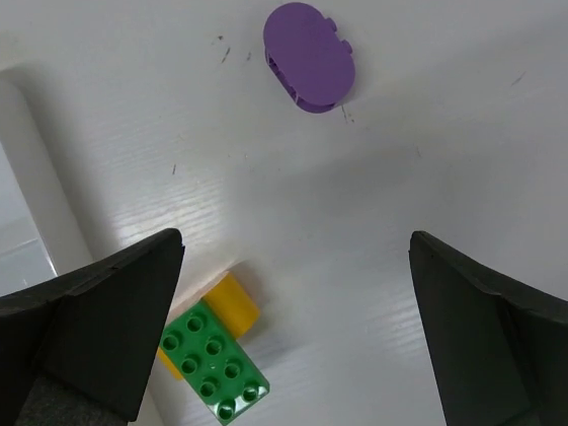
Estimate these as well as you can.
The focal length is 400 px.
The span of the yellow brick @ [231, 303] from edge to edge is 3.2 centimetres.
The estimated depth of the green brick @ [215, 366] from the camera is 21.3 centimetres.
The image puts the yellow brick @ [231, 303] at a depth of 22.7 centimetres.
